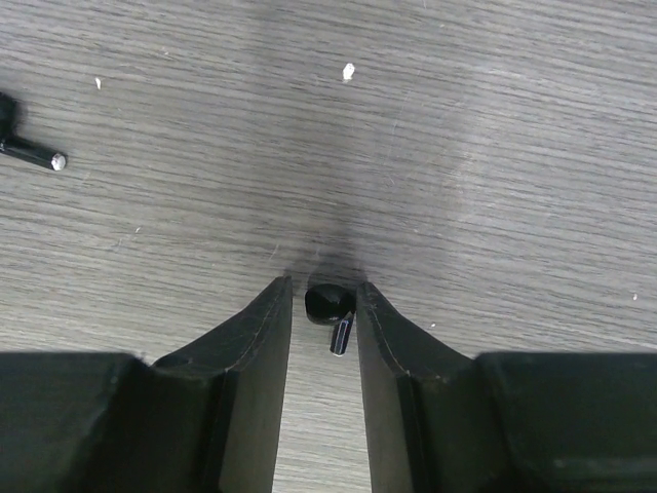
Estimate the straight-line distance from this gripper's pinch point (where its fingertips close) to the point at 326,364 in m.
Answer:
0.031

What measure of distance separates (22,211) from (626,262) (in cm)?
21.7

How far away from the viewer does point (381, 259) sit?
14.5 cm

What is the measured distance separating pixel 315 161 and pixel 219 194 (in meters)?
0.035

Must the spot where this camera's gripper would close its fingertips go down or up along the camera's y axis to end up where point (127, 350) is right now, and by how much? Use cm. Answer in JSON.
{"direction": "down", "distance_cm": 2.4}

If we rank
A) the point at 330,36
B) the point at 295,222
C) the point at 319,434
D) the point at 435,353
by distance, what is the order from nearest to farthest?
the point at 435,353 → the point at 330,36 → the point at 295,222 → the point at 319,434

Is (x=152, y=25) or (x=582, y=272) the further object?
(x=582, y=272)

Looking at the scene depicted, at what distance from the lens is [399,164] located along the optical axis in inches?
5.25

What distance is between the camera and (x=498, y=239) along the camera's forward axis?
0.141 m

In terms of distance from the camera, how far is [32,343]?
0.527ft

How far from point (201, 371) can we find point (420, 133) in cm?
9.9

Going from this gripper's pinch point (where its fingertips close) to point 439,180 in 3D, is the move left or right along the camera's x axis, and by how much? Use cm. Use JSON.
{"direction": "right", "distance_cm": 4.0}

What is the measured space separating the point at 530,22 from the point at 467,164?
4.4 centimetres

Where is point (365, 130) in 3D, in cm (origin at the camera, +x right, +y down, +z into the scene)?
(1.2, -3.7, 13.0)

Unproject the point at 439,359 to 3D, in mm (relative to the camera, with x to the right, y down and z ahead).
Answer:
(21, 22, 77)

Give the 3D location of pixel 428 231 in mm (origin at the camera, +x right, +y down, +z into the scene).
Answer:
(35, -5, 141)

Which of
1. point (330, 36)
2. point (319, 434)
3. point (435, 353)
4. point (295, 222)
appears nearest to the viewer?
point (435, 353)

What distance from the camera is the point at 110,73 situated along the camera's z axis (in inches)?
4.94

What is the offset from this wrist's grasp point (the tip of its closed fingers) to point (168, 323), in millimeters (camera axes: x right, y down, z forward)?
(-60, 12, 7)

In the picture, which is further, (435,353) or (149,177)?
(149,177)

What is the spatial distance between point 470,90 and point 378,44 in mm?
32

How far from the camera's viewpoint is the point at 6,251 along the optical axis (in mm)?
147

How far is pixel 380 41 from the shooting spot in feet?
0.397

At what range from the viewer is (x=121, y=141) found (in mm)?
133

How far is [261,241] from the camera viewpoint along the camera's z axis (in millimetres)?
144

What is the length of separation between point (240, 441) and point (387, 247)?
9.0 centimetres

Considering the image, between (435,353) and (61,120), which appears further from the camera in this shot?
(61,120)
